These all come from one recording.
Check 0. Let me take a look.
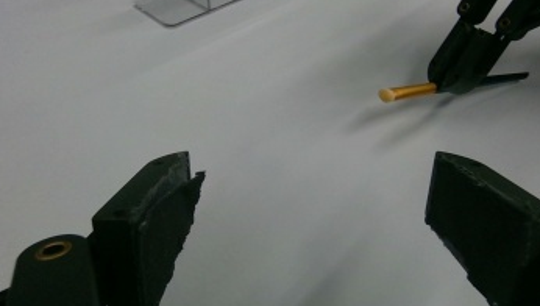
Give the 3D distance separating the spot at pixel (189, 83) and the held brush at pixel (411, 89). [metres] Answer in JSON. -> {"estimate_m": 0.149}
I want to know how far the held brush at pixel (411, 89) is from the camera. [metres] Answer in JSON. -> {"estimate_m": 0.206}
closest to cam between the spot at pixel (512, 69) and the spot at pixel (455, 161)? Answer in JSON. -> {"estimate": "spot at pixel (455, 161)"}
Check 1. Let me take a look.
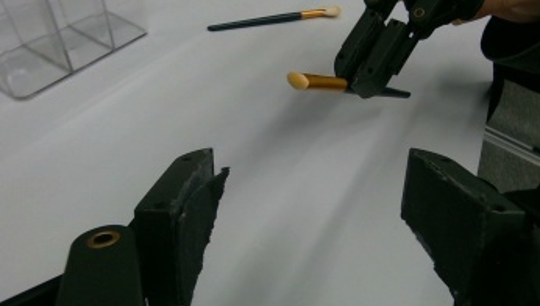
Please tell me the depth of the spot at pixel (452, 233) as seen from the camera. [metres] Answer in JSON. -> {"estimate_m": 0.076}
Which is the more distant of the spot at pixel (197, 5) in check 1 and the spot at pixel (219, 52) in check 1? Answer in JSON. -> {"estimate": "spot at pixel (197, 5) in check 1"}
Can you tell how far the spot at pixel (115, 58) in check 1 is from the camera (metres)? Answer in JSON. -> {"estimate_m": 0.291}
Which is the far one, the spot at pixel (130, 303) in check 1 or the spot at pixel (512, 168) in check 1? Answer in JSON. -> {"estimate": "spot at pixel (512, 168) in check 1"}
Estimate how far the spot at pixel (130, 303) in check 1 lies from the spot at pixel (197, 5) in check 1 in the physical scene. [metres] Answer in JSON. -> {"estimate_m": 0.366}
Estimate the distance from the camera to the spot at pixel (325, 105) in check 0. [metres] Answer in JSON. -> {"estimate_m": 0.232}
